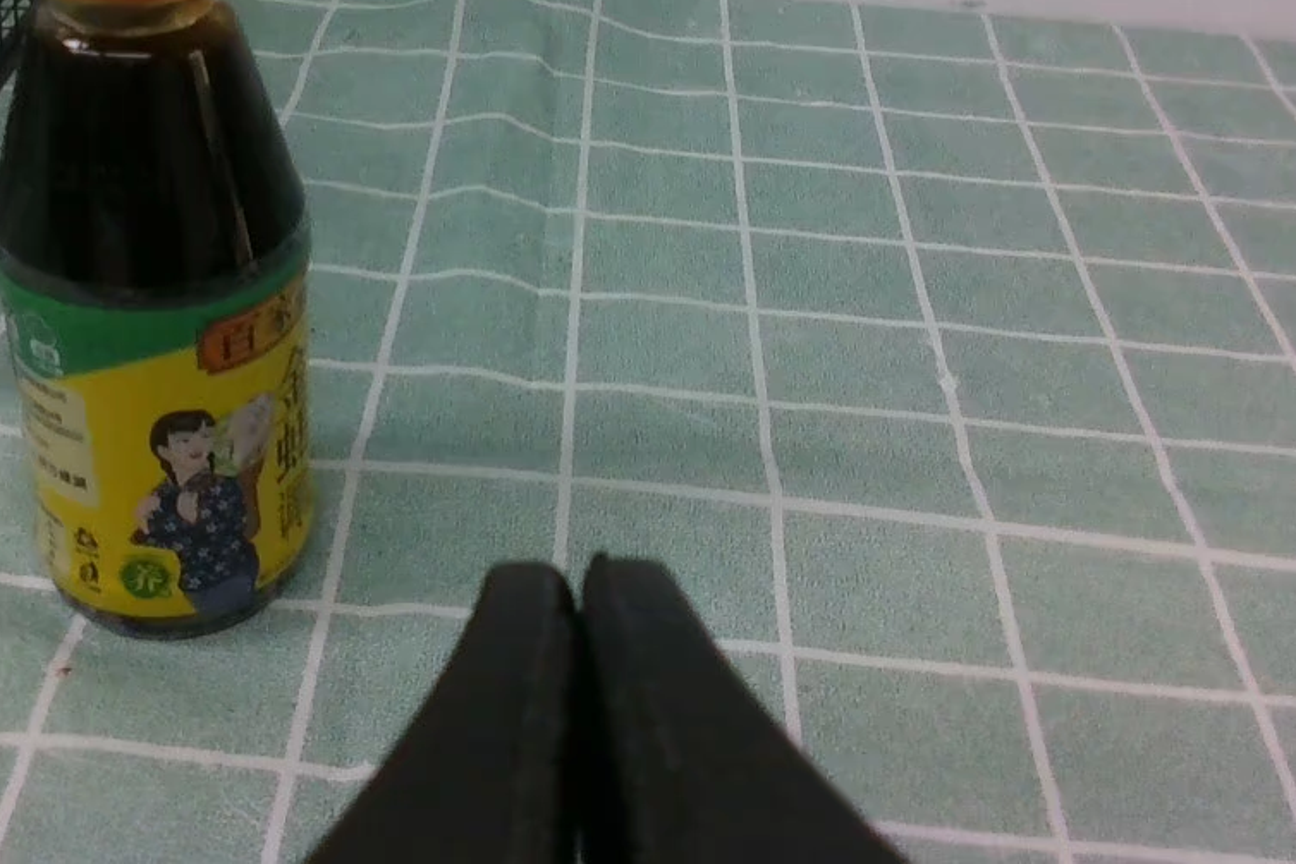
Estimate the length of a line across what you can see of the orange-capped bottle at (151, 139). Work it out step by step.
Actual size ≈ 4.7 cm
Edges: (1, 141), (283, 139)
Apparent size = √((283 - 1)² + (141 - 139)²) = 282 px
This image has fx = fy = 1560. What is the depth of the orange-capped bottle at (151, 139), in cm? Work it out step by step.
Distance from the camera = focal length · actual size / apparent size = 1560 · 4.7 / 282 = 26.0 cm
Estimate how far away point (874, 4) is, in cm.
58.9
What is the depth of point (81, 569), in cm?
30.2
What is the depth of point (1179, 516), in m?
0.37
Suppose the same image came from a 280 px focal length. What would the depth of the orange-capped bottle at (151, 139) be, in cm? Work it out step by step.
Distance from the camera = focal length · actual size / apparent size = 280 · 4.7 / 282 = 4.7 cm
